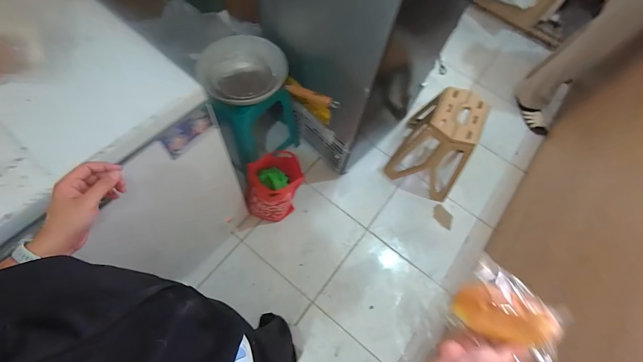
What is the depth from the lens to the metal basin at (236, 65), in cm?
109.4
